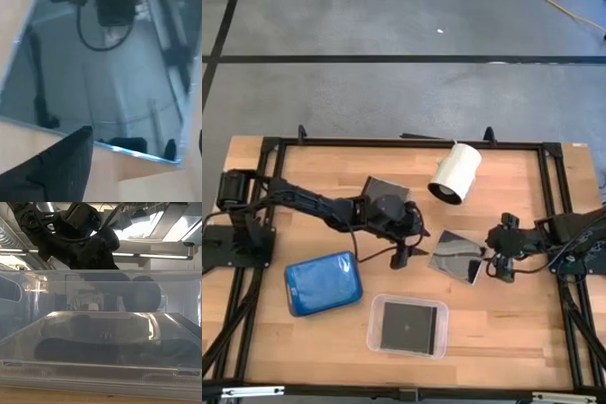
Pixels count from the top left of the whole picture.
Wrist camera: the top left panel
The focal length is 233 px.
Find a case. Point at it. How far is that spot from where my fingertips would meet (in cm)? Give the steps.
Where the fingertips would meet: pixel (147, 142), depth ≈ 10.9 cm
Case: pixel (112, 60), depth ≈ 16.1 cm
Ahead = object depth - fingertip depth = 16.1 - 10.9 = 5.2 cm
Right of the fingertips ≈ -1.9 cm
Down from the fingertips ≈ -4.8 cm
Total distance = √(ahead² + right² + down²) = √(5.2² + (-1.9)² + (-4.8)²) = 7.3 cm
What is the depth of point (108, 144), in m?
0.147
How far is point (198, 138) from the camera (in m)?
0.150
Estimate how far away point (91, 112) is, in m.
0.152
